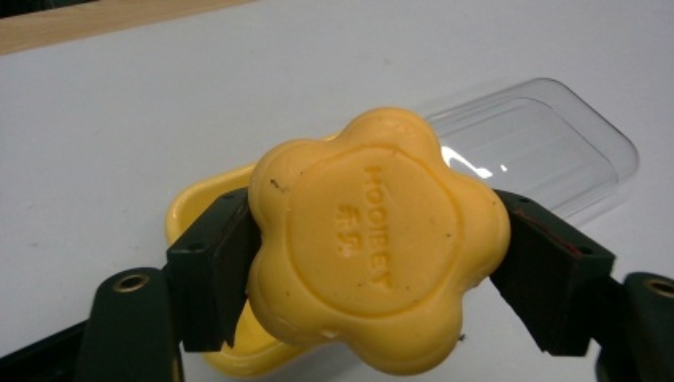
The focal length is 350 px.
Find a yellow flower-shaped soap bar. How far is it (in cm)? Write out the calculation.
Position in the image: (385, 226)
Opposite edges: (250, 198), (493, 270)
Apparent size = sqrt((493 - 250)**2 + (270 - 198)**2) = 253 px
True size ~ 5.1 cm
Depth = focal length * true size / apparent size = 350 * 5.1 / 253 = 7.1 cm
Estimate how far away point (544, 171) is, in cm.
23.0
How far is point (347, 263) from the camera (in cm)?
6.3
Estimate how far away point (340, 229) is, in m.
0.07
